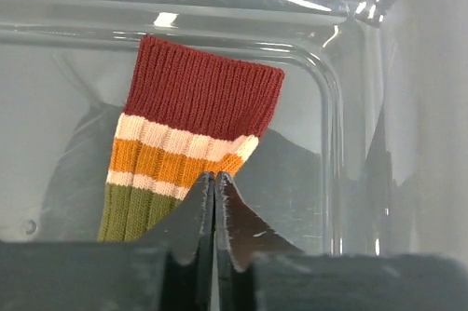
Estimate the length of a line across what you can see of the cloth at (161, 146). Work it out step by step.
Real size: about 5.7 cm
Edge pixels: (116, 134), (239, 168)
Size in pixels = sqrt((239 - 116)^2 + (168 - 134)^2) = 128 px
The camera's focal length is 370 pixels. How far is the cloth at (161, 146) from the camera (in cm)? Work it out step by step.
Distance from the camera = focal length * real size / size in pixels = 370 * 5.7 / 128 = 16.5 cm
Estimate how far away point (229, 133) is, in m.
0.166
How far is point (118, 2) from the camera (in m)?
0.181
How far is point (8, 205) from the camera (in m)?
0.168
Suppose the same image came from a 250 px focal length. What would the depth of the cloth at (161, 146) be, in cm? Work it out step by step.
Distance from the camera = focal length * real size / size in pixels = 250 * 5.7 / 128 = 11.1 cm
